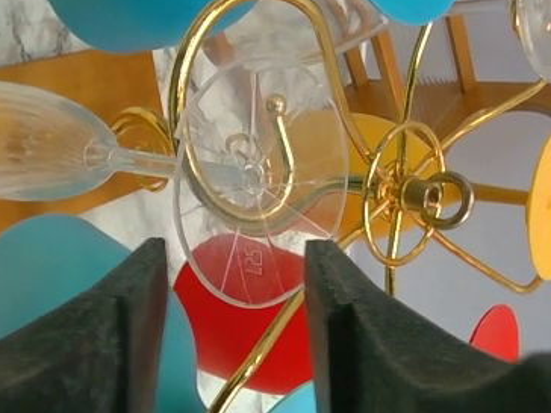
Q1. what depth is the surface at (273, 371) at
I need it in millimetres. No need to be exact.
A1. 303 millimetres

Q2. How far is the surface at (474, 91) from me, looking through this camera in millimetres? No need to be exact.
A2. 611 millimetres

Q3. Ranking the surface at (49, 253) and the surface at (94, 407) by distance from the camera, which comes out farther?
A3. the surface at (49, 253)

Q4. Now find how far the surface at (370, 220) is from the surface at (474, 91). I need it in millimetres. No need to be exact.
A4. 442 millimetres

Q5. Distance of the surface at (183, 165) from the lens in millimetres? No need to be exact.
A5. 133 millimetres

Q6. what is distance of the surface at (34, 303) to the camera
I need it in millimetres. No need to be exact.
A6. 242 millimetres

Q7. How far back from the lens is the surface at (370, 220) in millimetres? No need to be exact.
A7. 223 millimetres

